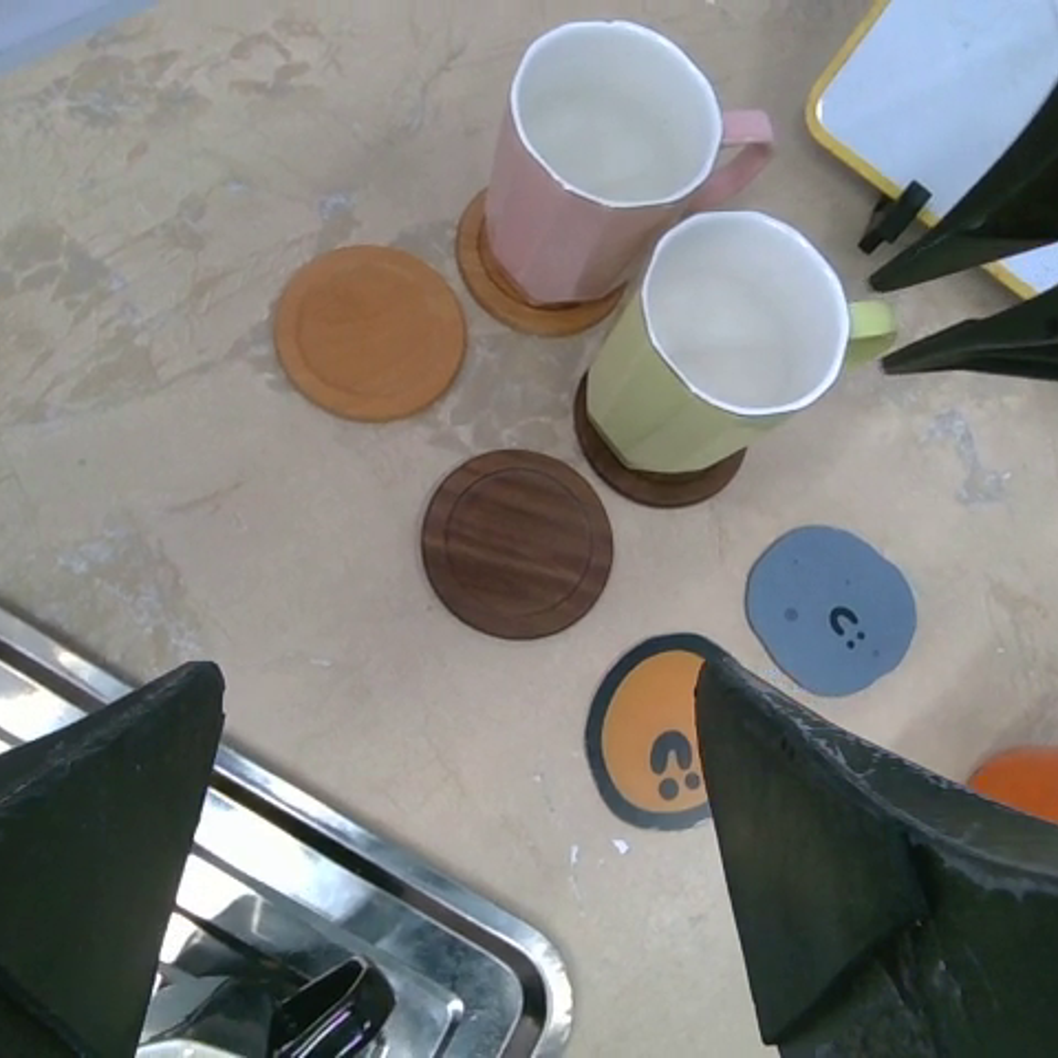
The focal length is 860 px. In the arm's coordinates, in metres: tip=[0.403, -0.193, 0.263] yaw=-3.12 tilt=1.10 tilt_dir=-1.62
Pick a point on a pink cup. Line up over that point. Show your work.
Pink cup: pixel (613, 133)
Where the gripper would land: (405, 735)
Error right in the image ≈ 0.083 m
Error up in the image ≈ 0.256 m
Image right, in the arm's axes = (cos(yaw), sin(yaw)) = (cos(-3.12), sin(-3.12)) = (-1.000, -0.022)
Image up, in the arm's axes = (-sin(yaw), cos(yaw)) = (0.022, -1.000)
Move = error right × image right + error up × image up = 0.083 × (-1.000, -0.022) + 0.256 × (0.022, -1.000) = (-0.077, -0.258) m
New position = tip + move = (0.403, -0.193) + (-0.077, -0.258) = (0.326, -0.451) m
Distance to move = √((-0.077)² + (-0.258)²) = 0.269 m
Lined up to begin with (within 0.02 m)? 0.269 ≥ 0.02, so no
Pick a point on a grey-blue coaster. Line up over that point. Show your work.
Grey-blue coaster: pixel (829, 605)
Where the gripper would land: (405, 735)
Error right in the image ≈ 0.207 m
Error up in the image ≈ 0.063 m
Image right, in the arm's axes = (cos(yaw), sin(yaw)) = (cos(-3.12), sin(-3.12)) = (-1.000, -0.022)
Image up, in the arm's axes = (-sin(yaw), cos(yaw)) = (0.022, -1.000)
Move = error right × image right + error up × image up = 0.207 × (-1.000, -0.022) + 0.063 × (0.022, -1.000) = (-0.206, -0.068) m
New position = tip + move = (0.403, -0.193) + (-0.206, -0.068) = (0.197, -0.261) m
Distance to move = √((-0.206)² + (-0.068)²) = 0.217 m
Lined up to begin with (within 0.02 m)? 0.217 ≥ 0.02, so no
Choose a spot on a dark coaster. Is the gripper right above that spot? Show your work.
Dark coaster: pixel (657, 490)
Where the gripper would land: (405, 735)
Error right in the image ≈ 0.119 m
Error up in the image ≈ 0.115 m
Image right, in the arm's axes = (cos(yaw), sin(yaw)) = (cos(-3.12), sin(-3.12)) = (-1.000, -0.022)
Image up, in the arm's axes = (-sin(yaw), cos(yaw)) = (0.022, -1.000)
Move = error right × image right + error up × image up = 0.119 × (-1.000, -0.022) + 0.115 × (0.022, -1.000) = (-0.116, -0.118) m
New position = tip + move = (0.403, -0.193) + (-0.116, -0.118) = (0.287, -0.311) m
Distance to move = √((-0.116)² + (-0.118)²) = 0.165 m
Lined up (within 0.02 m)? 0.165 ≥ 0.02, so no
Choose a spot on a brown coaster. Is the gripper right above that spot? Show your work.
Brown coaster: pixel (516, 534)
Where the gripper would land: (405, 735)
Error right in the image ≈ 0.049 m
Error up in the image ≈ 0.091 m
Image right, in the arm's axes = (cos(yaw), sin(yaw)) = (cos(-3.12), sin(-3.12)) = (-1.000, -0.022)
Image up, in the arm's axes = (-sin(yaw), cos(yaw)) = (0.022, -1.000)
Move = error right × image right + error up × image up = 0.049 × (-1.000, -0.022) + 0.091 × (0.022, -1.000) = (-0.047, -0.092) m
New position = tip + move = (0.403, -0.193) + (-0.047, -0.092) = (0.356, -0.285) m
Distance to move = √((-0.047)² + (-0.092)²) = 0.103 m
Lined up (within 0.02 m)? 0.103 ≥ 0.02, so no
